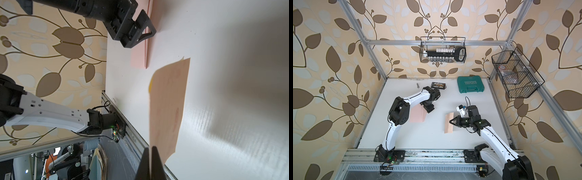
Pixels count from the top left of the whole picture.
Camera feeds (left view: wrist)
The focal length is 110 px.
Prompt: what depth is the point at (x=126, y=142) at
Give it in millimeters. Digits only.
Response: 419

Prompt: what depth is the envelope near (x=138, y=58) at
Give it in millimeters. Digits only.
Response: 335

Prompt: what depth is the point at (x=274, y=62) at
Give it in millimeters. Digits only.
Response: 114

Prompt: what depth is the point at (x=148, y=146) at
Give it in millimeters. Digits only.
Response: 310

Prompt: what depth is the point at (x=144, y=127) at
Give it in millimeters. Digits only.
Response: 324

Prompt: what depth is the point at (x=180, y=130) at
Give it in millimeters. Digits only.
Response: 218

